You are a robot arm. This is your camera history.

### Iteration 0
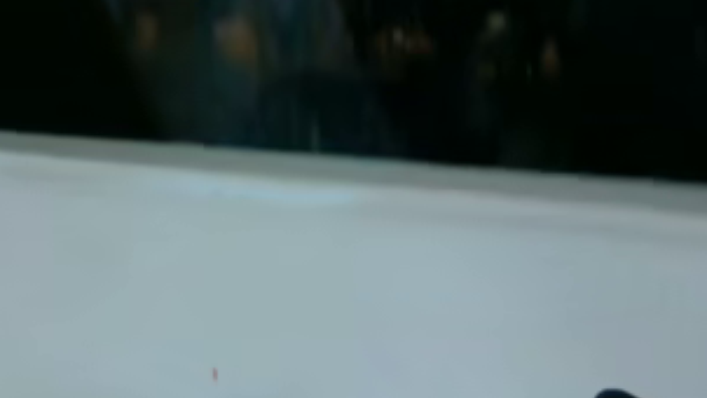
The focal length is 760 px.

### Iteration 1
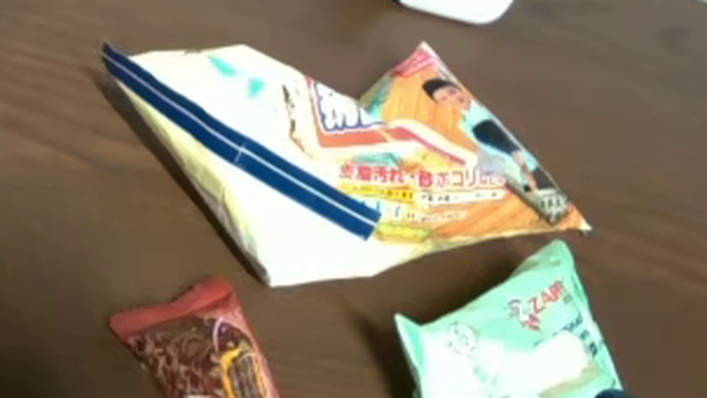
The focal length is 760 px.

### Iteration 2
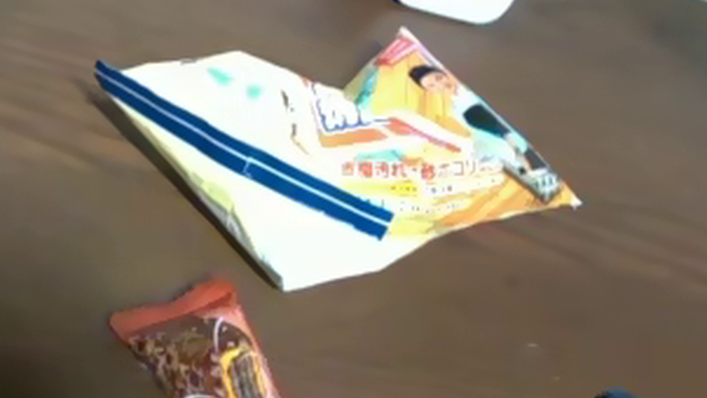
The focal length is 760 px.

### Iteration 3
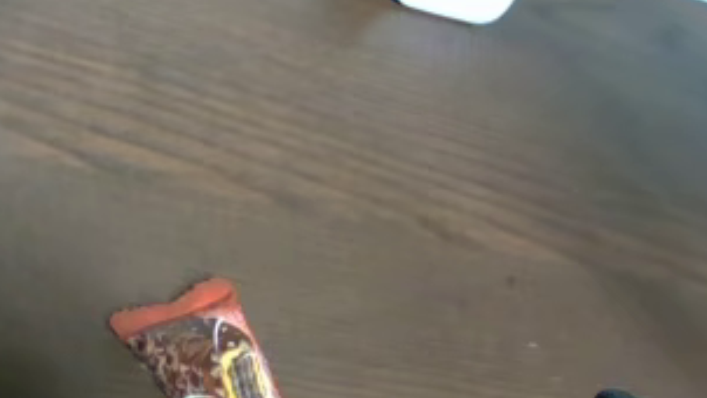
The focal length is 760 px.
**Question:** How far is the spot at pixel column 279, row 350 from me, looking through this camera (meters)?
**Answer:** approx. 0.314 m

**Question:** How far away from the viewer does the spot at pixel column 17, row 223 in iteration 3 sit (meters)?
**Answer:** approx. 0.286 m

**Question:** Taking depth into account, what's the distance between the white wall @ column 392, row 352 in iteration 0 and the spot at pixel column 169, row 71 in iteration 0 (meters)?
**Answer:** approx. 0.306 m

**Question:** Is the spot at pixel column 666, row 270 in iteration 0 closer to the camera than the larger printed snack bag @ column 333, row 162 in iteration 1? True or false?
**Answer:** false

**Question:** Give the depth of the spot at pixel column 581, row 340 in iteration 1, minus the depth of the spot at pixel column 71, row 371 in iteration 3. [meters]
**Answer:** 0.078 m

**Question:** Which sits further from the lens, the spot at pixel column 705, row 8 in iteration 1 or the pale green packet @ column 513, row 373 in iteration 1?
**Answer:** the spot at pixel column 705, row 8 in iteration 1

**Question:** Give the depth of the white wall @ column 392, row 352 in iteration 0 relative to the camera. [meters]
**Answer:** approx. 0.649 m

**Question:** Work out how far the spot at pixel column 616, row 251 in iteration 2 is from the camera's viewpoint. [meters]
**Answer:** approx. 0.463 m

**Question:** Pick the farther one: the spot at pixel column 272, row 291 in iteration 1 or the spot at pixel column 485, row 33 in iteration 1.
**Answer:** the spot at pixel column 485, row 33 in iteration 1

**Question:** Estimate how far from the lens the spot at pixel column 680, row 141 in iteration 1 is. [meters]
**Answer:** approx. 0.567 m

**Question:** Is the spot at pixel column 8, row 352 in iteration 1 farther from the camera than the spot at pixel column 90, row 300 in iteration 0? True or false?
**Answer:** false

